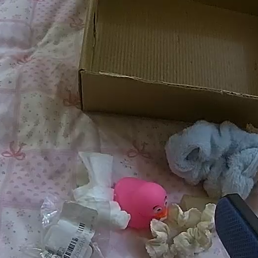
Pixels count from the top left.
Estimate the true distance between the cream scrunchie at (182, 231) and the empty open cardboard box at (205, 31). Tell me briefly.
The distance is about 0.263 m.

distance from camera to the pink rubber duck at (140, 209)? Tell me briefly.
Depth: 0.240 m.

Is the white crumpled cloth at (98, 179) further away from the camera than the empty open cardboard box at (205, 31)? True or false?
False.

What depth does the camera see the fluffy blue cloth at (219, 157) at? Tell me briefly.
Roughly 0.271 m from the viewpoint.

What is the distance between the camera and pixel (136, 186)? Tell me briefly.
0.250 m, roughly.

